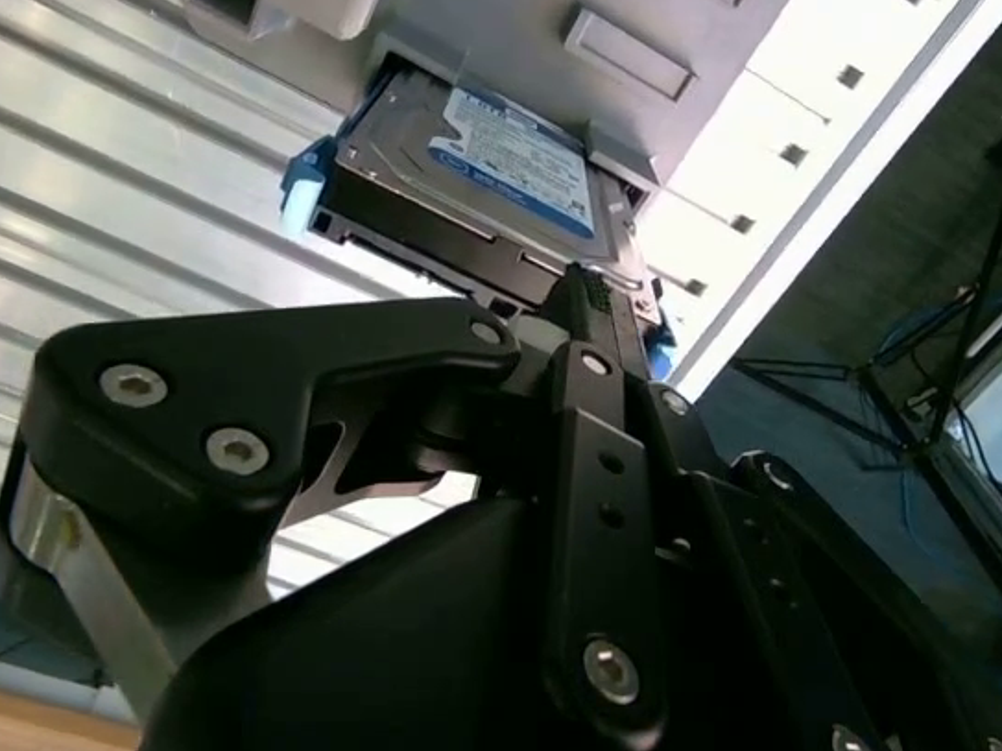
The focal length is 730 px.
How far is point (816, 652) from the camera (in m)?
0.079
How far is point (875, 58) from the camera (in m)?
0.317
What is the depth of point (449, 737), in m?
0.062
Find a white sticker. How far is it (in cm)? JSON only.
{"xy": [510, 154], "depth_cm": 25.3}
